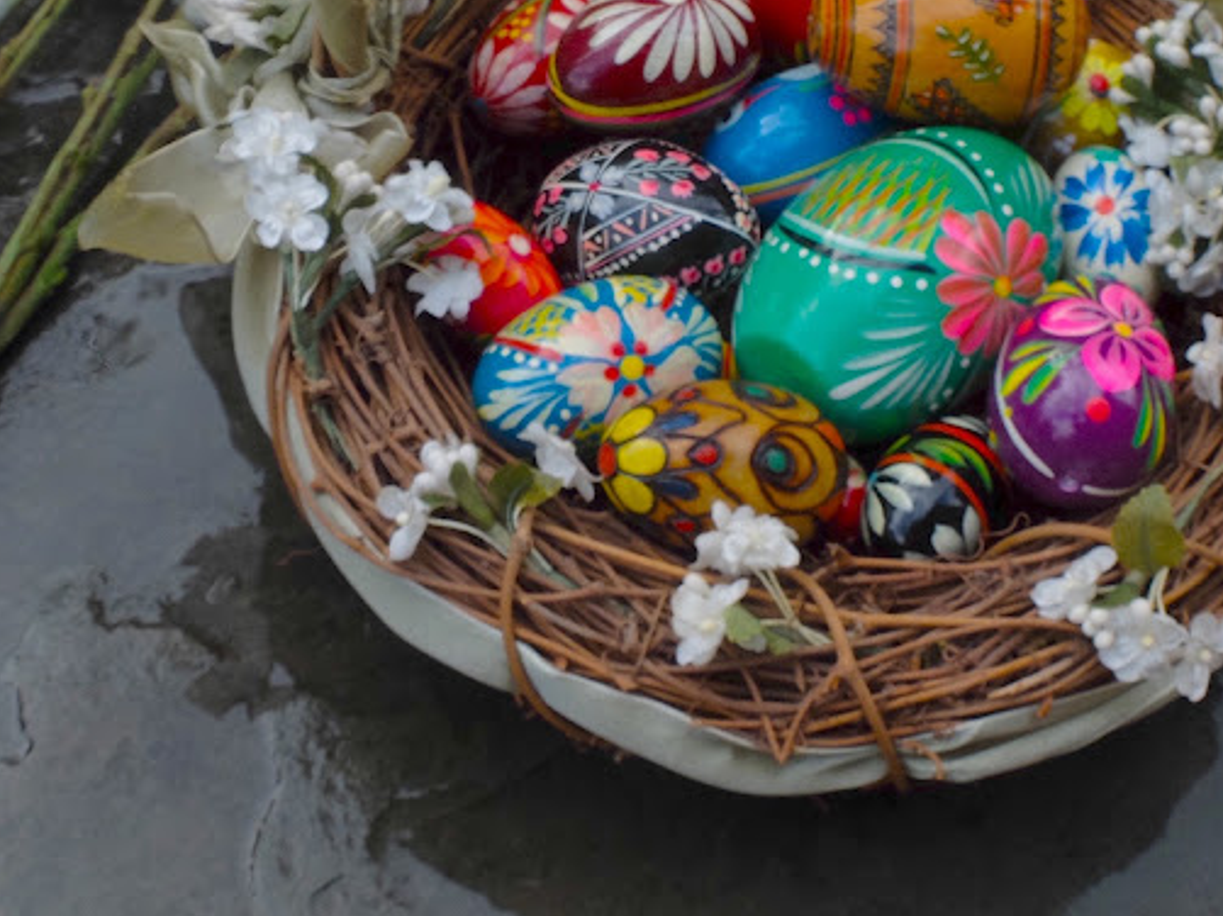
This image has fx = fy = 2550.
How wide does the hand have to open to take the purple egg with pink flowers at (1082, 395) in m? Round it. -> 0.04
In the real world, how wide is the teal egg with flower design at (897, 278) in m? Round it. -> 0.06
What's the overall length of the yellow egg with floral pattern at (722, 459) in m? Round it. -> 0.06
Okay, and how long is the blue egg at (593, 356) in m? Round it. -> 0.06
